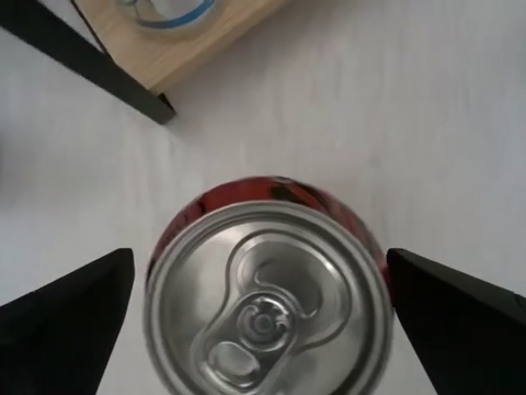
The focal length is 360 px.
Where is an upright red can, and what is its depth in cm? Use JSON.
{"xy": [270, 295], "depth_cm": 8.2}
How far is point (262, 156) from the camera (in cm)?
19.7
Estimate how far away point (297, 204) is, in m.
0.083
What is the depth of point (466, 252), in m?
0.184
